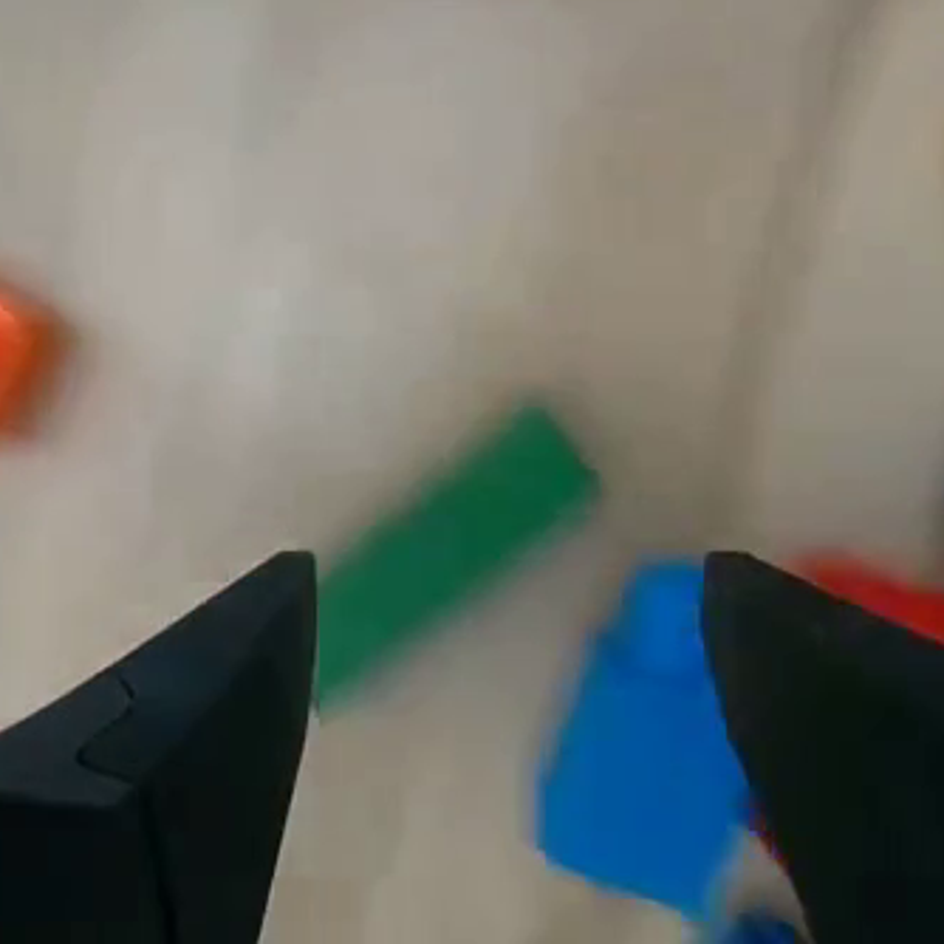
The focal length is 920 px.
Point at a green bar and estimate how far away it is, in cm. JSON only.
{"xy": [481, 515], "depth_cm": 18.2}
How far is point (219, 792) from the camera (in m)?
0.073
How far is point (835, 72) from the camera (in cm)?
18.4
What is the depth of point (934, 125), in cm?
18.4
